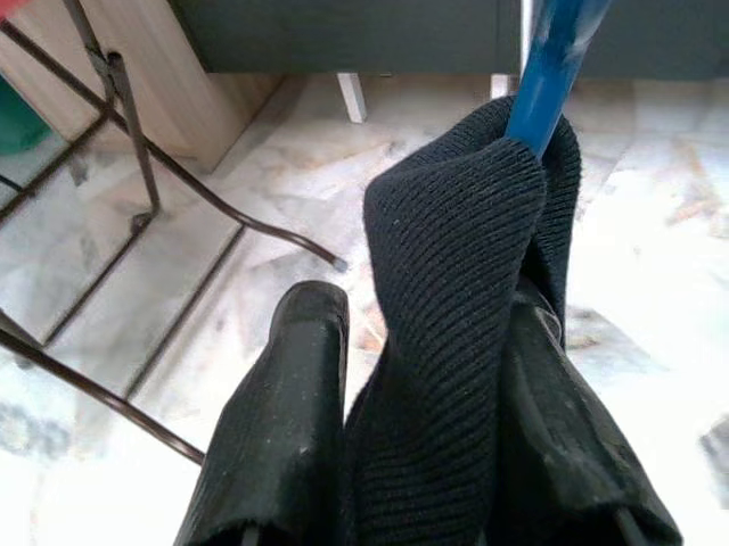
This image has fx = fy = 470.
### Please compute the straight-line distance between the spot at [387, 31] and the blue hook at [548, 68]. Give it in inches. Just the number.
36.8

### Depth to the blue hook at [548, 68], please. Give it in inches. Just the number.
2.6

### what is distance of the spot at [661, 271] to the camera
Give it in inches. Just the number.
32.1

### how far is the spot at [228, 406] from the spot at [565, 213] in real life
Give it in inches. Just the number.
2.9

### the depth at the spot at [188, 331], in inches? Just the number.
38.0

### How much distance separates the camera from the spot at [228, 406], in inches? Just the number.
2.5

### From the camera, how far is the spot at [270, 30], in inches? Just the number.
38.5

